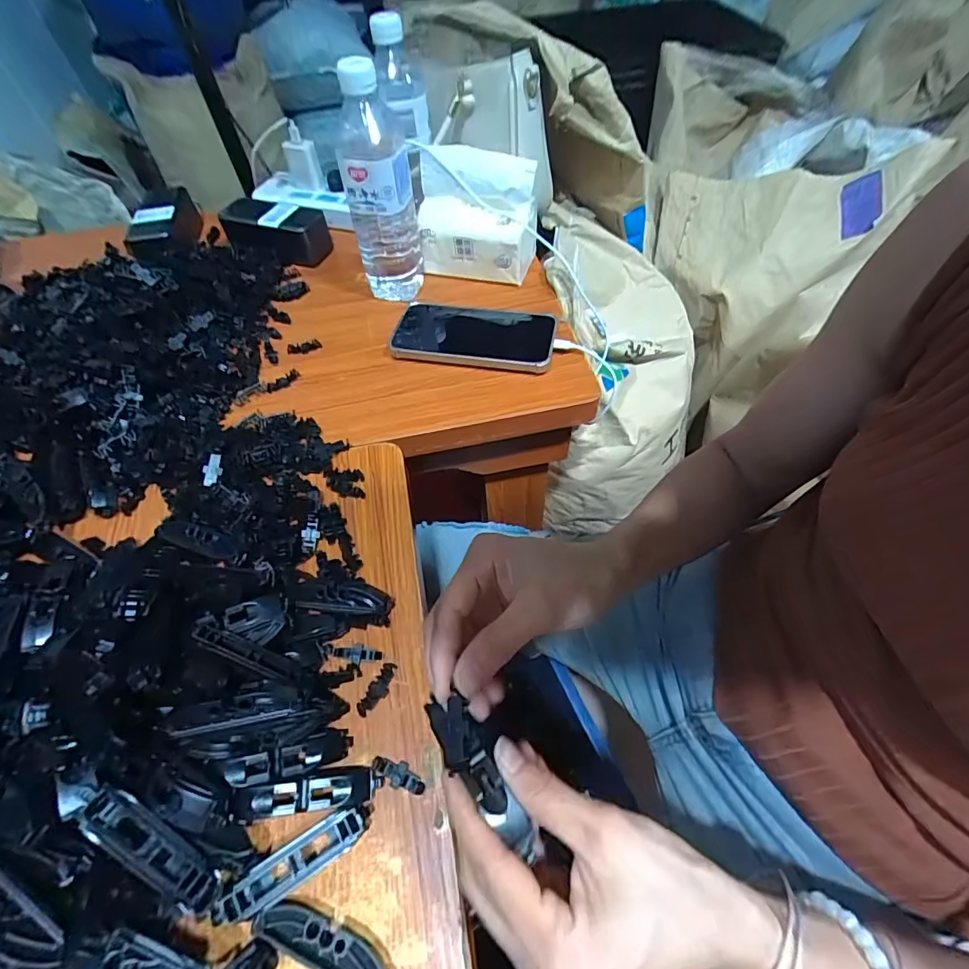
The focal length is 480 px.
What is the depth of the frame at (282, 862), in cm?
26.0
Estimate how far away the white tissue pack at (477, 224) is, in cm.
54.1
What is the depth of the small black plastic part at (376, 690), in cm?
31.6
